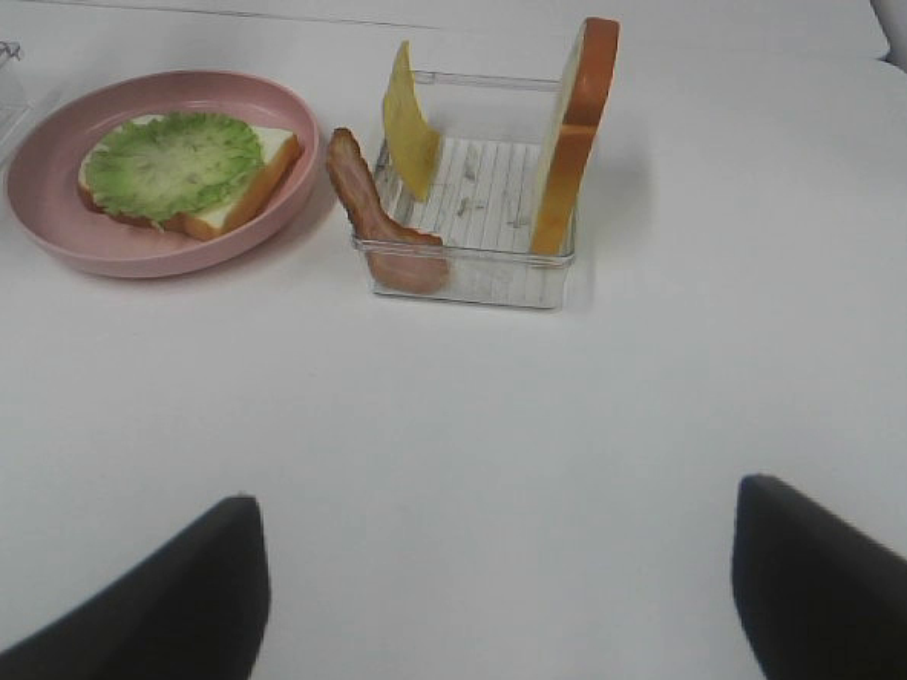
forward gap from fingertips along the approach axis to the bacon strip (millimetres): 344
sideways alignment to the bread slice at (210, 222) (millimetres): left 168
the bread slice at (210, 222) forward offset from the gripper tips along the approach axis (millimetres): 385
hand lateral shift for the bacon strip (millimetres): left 39
